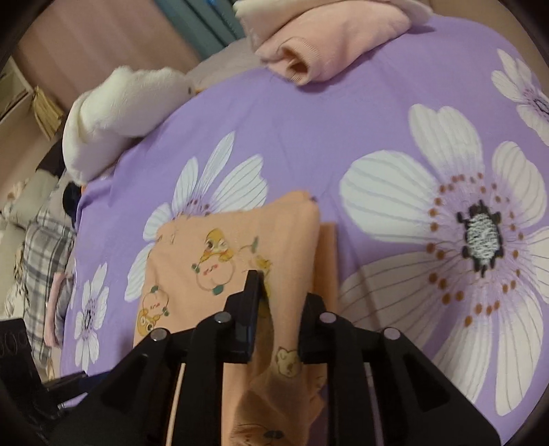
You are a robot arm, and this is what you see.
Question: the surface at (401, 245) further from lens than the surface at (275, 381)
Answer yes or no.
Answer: Yes.

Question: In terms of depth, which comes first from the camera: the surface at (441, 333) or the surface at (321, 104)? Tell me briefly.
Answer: Looks like the surface at (441, 333).

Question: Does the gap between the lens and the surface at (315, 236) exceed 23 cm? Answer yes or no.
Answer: No.

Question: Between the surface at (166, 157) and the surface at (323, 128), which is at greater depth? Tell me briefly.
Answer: Looks like the surface at (166, 157).

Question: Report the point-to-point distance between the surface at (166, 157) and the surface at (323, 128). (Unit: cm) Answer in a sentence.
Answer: The distance is about 26.9 cm.

